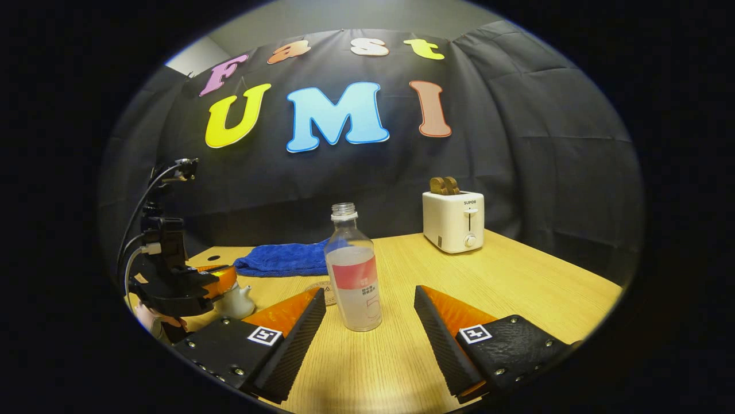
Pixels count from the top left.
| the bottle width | 0.051 m |
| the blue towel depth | 0.407 m |
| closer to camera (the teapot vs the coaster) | The teapot |
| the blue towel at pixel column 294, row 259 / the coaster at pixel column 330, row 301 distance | 0.178 m |
